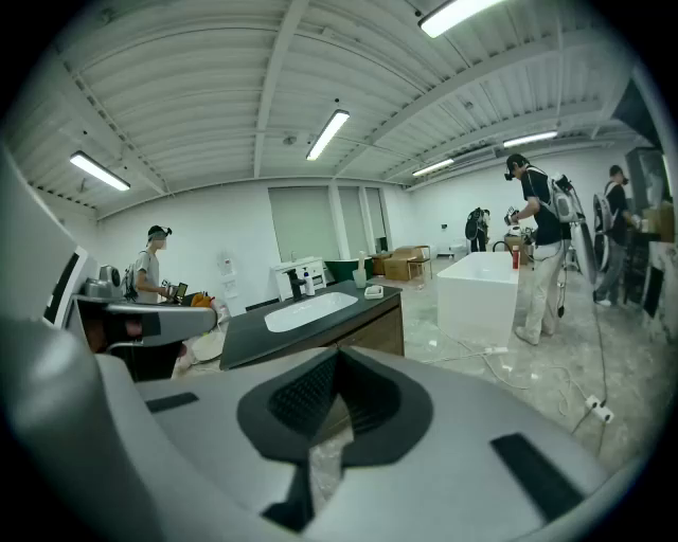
Query: Next, the distance between the dish at pixel (x=374, y=290) and pixel (x=325, y=259).
Result: 3.29 metres.
Query: Can you estimate how far pixel (x=303, y=244) is from pixel (x=260, y=134)?
Result: 2.38 metres.
Query: Depth of the dish at pixel (x=374, y=290) from the viewer?
Result: 0.74 metres.
Query: How far does the camera sit from pixel (x=293, y=211)?
Result: 3.52 metres.
Query: How far off is pixel (x=467, y=149) from whoever took this picture?
Result: 2.67 metres.
Query: How far does pixel (x=303, y=244) lie from the point of view of this shot?
Result: 3.67 metres.
Query: Pixel (x=425, y=162) — depth?
Result: 3.15 metres.
Query: Depth-wise, pixel (x=368, y=200) or pixel (x=260, y=134): which comes first?
Result: Pixel (x=260, y=134).
